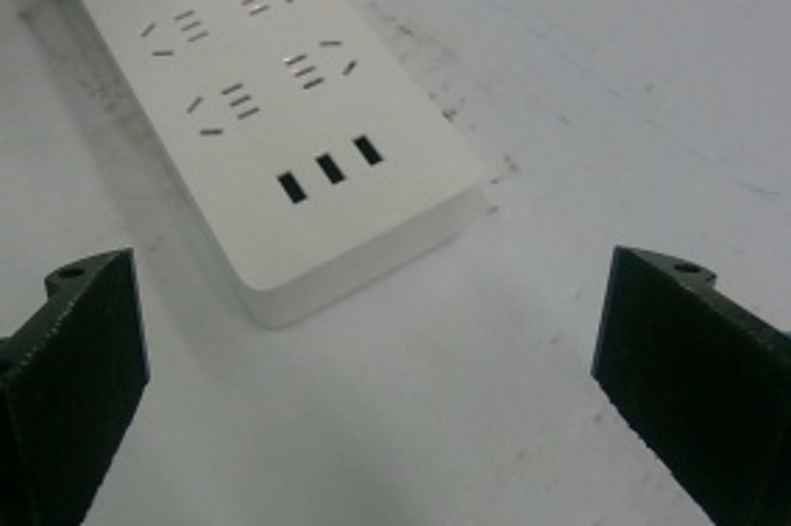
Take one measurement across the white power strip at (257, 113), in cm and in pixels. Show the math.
Physical size ≈ 8.4 cm
Edge pixels: (171, 160), (382, 46)
Size in the image = sqrt((382 - 171)^2 + (160 - 46)^2) = 240 px
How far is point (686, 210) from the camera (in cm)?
21.6
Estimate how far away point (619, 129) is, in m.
0.231
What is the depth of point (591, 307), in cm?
20.3
